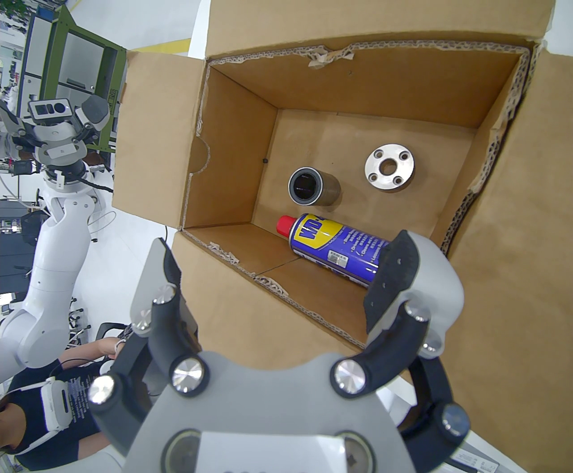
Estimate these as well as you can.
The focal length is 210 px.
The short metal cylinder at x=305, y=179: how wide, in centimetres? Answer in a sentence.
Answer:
It's about 4.7 cm across.
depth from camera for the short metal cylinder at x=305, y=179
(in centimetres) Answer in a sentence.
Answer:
That's 30.2 cm.
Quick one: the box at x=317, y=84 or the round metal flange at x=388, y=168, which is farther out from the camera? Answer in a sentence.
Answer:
The more distant is the round metal flange.
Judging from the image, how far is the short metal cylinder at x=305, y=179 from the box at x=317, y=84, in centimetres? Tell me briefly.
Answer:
Estimated: 11.6 cm.
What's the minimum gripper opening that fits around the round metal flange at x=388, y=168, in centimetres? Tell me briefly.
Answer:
Around 5.9 cm, I'd say.
